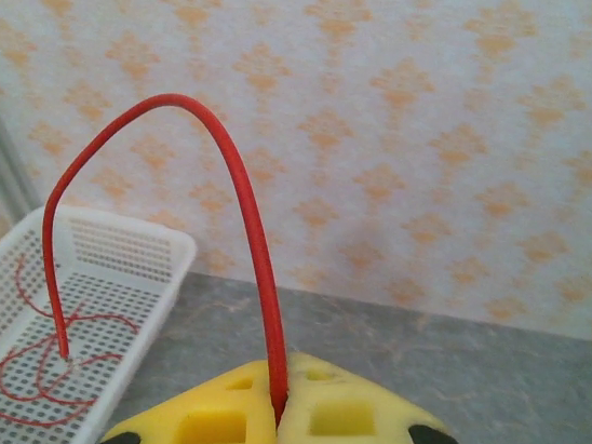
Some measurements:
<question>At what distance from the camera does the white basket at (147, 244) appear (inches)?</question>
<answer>23.9 in</answer>
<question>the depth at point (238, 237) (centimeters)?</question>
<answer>61.0 cm</answer>
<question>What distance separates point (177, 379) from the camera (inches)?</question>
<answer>21.5 in</answer>
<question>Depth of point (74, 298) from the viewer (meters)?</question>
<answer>0.620 m</answer>
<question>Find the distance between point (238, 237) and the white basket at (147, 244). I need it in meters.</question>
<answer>0.133 m</answer>
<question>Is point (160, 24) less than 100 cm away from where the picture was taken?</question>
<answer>Yes</answer>
